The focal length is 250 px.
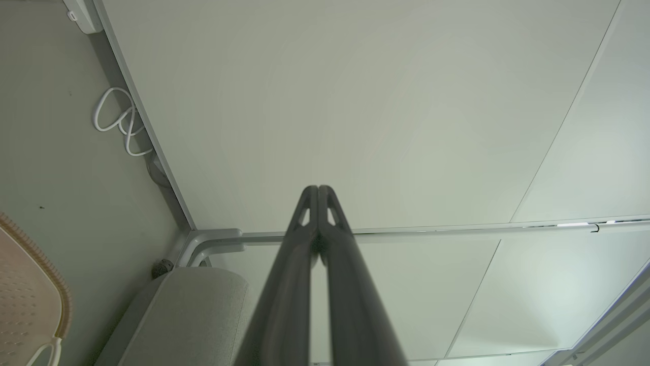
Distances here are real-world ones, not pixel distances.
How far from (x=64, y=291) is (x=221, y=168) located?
0.465 metres

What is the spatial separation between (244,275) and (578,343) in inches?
79.41

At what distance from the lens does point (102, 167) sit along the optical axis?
60.2 cm

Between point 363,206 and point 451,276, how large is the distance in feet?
1.764

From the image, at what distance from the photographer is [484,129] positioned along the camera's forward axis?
0.702 metres

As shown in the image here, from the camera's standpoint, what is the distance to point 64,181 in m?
0.502

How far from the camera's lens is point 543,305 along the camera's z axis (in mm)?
1171

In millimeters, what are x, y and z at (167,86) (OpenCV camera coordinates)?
(-398, -224, 624)

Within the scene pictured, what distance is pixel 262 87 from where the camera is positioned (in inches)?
24.89

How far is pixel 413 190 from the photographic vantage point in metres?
0.825

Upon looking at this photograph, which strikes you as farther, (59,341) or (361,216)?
(361,216)

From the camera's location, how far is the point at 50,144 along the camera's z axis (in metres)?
0.476

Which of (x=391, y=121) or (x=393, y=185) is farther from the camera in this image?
(x=393, y=185)

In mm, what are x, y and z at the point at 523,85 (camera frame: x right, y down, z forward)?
(519, -232, 631)

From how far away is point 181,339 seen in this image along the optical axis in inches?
20.34

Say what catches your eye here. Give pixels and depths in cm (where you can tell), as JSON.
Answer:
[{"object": "seat", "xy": [192, 309], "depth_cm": 57.8}, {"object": "basket", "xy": [30, 299]}]

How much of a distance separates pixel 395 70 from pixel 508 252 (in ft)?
2.756

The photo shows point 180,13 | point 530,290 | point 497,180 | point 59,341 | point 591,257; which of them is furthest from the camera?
point 530,290
